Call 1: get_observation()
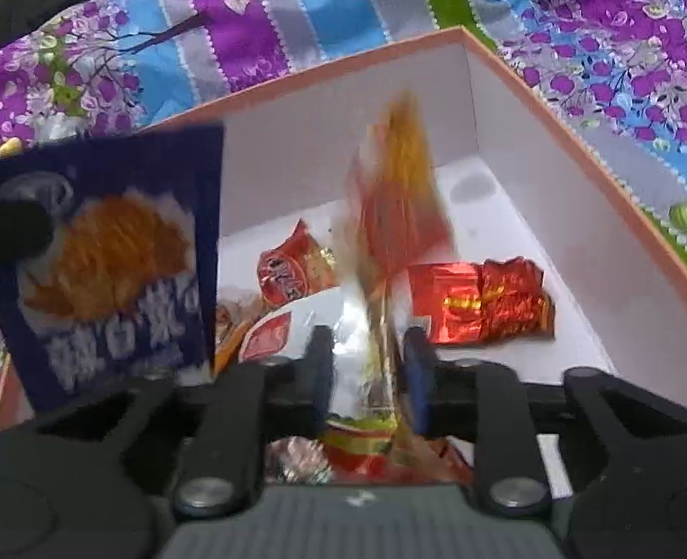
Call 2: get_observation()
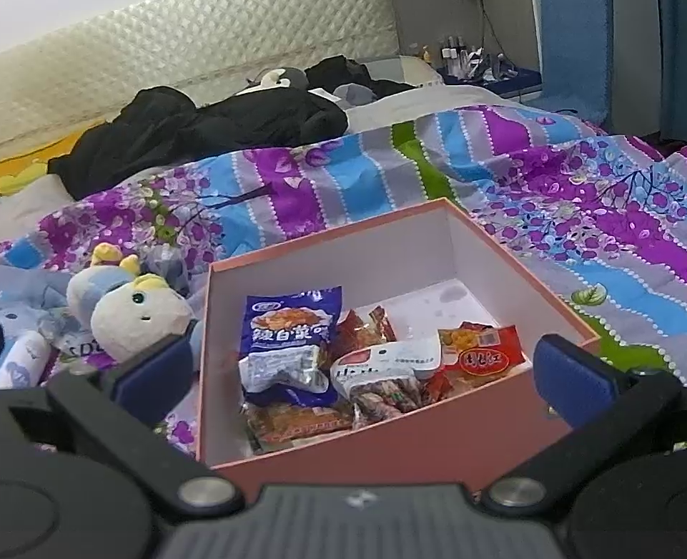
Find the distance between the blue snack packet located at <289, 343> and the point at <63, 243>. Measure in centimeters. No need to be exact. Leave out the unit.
53

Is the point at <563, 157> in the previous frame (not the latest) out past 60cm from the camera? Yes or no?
no

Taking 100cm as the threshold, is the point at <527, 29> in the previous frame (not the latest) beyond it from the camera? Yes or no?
no

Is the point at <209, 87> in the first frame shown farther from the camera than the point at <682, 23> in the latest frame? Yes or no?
no

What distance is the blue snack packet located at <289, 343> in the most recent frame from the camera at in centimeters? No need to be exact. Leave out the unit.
56

